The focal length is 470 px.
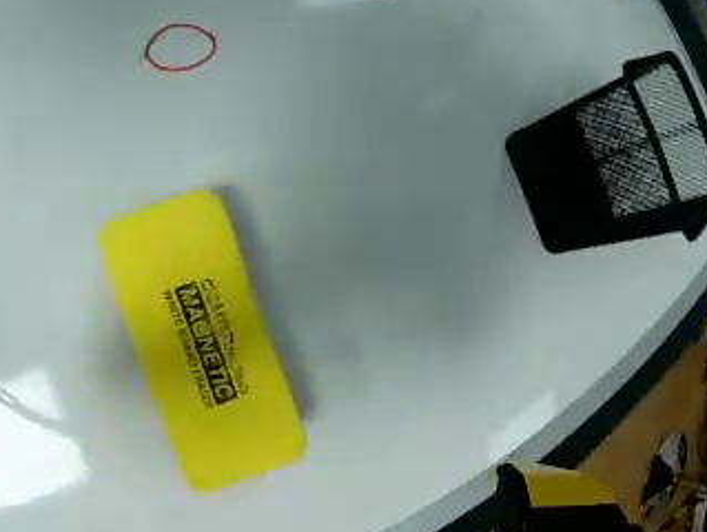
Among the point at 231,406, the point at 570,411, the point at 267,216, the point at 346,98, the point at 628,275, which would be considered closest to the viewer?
the point at 231,406

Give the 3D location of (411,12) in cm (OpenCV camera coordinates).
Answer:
(4.1, -14.6, 24.5)

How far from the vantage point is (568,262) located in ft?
0.868

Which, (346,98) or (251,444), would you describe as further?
(346,98)

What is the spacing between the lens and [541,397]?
0.814 ft

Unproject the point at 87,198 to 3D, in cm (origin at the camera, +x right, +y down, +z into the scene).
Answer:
(-11.1, -2.9, 17.2)

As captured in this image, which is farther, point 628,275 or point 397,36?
point 628,275

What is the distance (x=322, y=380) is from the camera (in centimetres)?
20.2

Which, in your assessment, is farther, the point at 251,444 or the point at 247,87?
the point at 247,87

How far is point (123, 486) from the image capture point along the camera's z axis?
166 mm

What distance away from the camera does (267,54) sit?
0.686 feet

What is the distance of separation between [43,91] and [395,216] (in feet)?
0.579

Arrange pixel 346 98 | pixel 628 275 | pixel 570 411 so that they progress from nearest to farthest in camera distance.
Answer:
pixel 346 98 < pixel 570 411 < pixel 628 275

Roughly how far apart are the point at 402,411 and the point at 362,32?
19.4 centimetres

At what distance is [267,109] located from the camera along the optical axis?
20.6 cm

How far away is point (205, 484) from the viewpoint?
154 millimetres

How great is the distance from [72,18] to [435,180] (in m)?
0.200

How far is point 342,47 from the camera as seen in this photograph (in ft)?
0.737

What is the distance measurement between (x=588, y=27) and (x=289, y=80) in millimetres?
272

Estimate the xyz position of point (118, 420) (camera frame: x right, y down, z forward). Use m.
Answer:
(-0.095, 0.065, 0.168)

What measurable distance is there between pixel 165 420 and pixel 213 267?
59 mm

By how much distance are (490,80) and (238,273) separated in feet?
0.636

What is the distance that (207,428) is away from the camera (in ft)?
0.515
